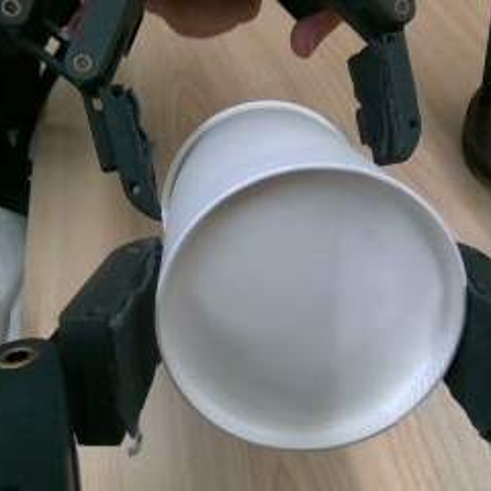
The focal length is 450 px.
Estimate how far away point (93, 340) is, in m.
0.066
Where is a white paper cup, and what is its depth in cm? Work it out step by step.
Location: (311, 297)
Opposite edges: (194, 405), (385, 172)
Size in the image = sqrt((385 - 194)**2 + (405 - 172)**2) = 301 px
Real size ~ 5.1 cm
Depth = focal length * real size / size in the image = 450 * 5.1 / 301 = 7.6 cm
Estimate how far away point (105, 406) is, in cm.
6.9
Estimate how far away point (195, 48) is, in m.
0.370
